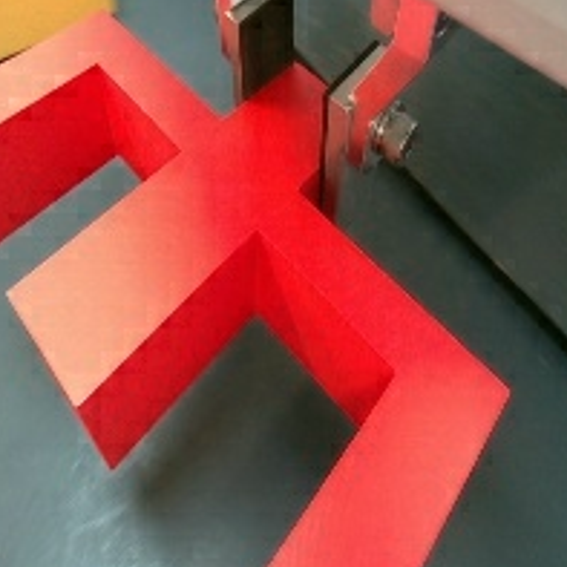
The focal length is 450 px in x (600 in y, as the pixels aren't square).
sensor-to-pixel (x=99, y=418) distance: 4.2 inches.
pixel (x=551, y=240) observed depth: 7.9 inches.
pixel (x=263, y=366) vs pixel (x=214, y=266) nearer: Pixel (x=214, y=266).
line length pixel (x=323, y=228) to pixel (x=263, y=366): 3.0 inches.
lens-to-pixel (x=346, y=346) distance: 4.6 inches.
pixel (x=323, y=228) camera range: 4.8 inches.
